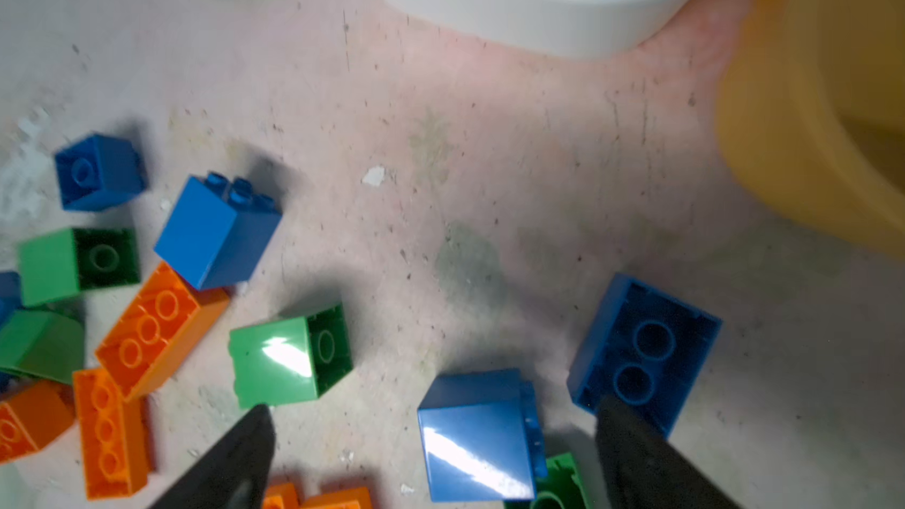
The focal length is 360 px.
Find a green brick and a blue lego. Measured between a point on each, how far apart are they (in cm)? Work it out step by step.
Green brick: at (292, 356), depth ≈ 15.2 cm
Blue lego: at (477, 410), depth ≈ 13.2 cm
Gap in the image plane ≈ 7.6 cm
Depth gap = 15.2 - 13.2 = 2.0 cm
Straight-line distance = √(gap in the image plane² + depth gap²) = √(7.6² + 2.0²) = 7.9 cm
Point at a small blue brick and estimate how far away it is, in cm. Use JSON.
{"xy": [224, 220], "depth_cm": 16.3}
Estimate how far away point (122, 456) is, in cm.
19.7
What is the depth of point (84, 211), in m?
0.21
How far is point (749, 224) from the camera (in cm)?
14.1
